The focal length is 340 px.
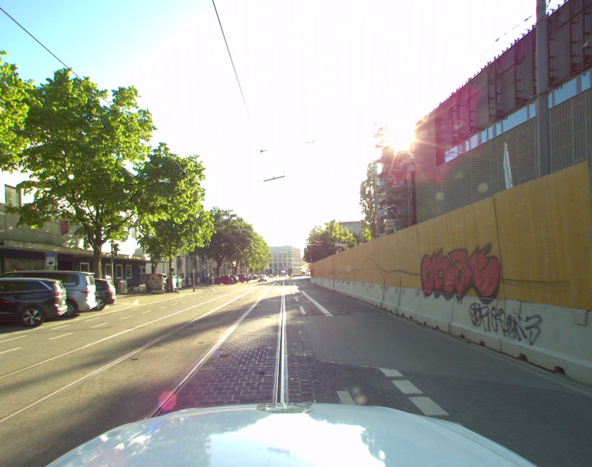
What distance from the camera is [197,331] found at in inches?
355

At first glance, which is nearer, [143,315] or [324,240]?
[143,315]

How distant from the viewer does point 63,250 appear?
2039 centimetres

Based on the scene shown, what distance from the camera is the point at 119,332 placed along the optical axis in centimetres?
914

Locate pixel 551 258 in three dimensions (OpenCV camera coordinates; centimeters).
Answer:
(397, 40, 552)

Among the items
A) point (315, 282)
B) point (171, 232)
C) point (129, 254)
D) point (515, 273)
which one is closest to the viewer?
point (515, 273)

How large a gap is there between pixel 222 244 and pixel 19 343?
135 feet

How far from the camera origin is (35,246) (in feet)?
59.2

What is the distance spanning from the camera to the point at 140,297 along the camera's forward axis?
81.9 ft

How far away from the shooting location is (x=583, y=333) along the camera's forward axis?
490 centimetres

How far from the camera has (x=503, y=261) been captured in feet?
22.0

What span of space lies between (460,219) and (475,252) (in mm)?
922

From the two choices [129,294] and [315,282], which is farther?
[315,282]

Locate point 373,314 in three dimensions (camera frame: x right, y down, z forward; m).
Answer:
(2.85, 2.96, 12.48)

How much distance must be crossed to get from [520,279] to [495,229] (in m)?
1.11

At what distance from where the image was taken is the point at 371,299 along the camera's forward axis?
1621 cm

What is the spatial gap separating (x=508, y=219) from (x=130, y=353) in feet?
25.1

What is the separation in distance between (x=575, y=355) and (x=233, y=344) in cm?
584

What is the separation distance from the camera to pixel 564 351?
516 cm

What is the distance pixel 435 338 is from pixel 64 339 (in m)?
9.33

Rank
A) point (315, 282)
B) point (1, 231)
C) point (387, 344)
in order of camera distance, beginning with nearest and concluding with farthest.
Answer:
point (387, 344) < point (1, 231) < point (315, 282)

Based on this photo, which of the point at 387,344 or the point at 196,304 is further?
the point at 196,304

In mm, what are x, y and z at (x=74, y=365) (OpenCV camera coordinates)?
(-3968, 2325, 5720)
